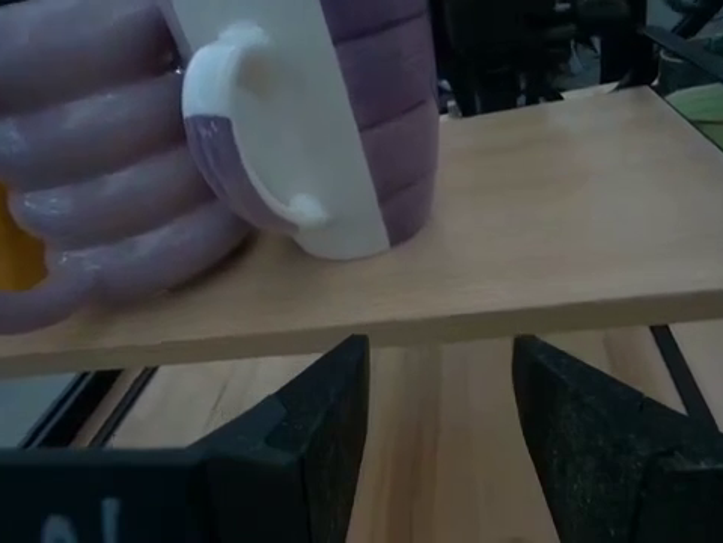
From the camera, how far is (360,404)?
9.0cm

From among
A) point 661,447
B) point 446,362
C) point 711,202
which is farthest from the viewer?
point 446,362

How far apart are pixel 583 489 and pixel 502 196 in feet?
0.487

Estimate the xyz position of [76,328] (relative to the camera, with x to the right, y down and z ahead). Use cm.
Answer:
(-11.4, 2.3, 20.5)

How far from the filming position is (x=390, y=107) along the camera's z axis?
15.3cm

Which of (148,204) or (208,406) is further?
(208,406)

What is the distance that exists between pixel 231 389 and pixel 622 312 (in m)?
0.291

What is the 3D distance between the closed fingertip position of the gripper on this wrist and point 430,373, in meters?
0.223

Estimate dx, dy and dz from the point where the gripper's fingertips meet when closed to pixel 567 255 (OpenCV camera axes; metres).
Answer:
(0.049, -0.026, 0.050)

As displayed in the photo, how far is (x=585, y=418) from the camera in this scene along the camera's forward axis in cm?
7.1

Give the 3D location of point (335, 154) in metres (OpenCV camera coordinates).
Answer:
(-0.008, -0.037, 0.156)

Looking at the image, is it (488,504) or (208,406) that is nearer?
(488,504)

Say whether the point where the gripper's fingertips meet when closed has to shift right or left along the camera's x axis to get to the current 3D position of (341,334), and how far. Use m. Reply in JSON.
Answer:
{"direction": "left", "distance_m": 0.027}

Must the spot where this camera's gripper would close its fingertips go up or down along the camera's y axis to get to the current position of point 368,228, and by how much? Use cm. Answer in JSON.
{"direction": "up", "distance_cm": 3.6}

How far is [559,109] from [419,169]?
0.475 ft

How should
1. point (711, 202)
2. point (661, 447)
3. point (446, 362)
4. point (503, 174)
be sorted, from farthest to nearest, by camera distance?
point (446, 362) > point (503, 174) > point (711, 202) > point (661, 447)

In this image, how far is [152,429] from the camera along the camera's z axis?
1.144 ft

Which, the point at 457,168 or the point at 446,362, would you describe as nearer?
the point at 457,168

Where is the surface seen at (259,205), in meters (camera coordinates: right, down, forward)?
(-0.028, -0.018, 0.141)

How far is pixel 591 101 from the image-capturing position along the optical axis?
0.882 ft

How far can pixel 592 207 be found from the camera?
0.178 meters

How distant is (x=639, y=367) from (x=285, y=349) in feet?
0.742

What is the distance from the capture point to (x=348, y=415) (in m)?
0.081

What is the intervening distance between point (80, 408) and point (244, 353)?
258mm

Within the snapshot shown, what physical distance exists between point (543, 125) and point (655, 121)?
0.181ft

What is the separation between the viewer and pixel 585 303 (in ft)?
0.456

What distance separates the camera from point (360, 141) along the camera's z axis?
15.4 centimetres
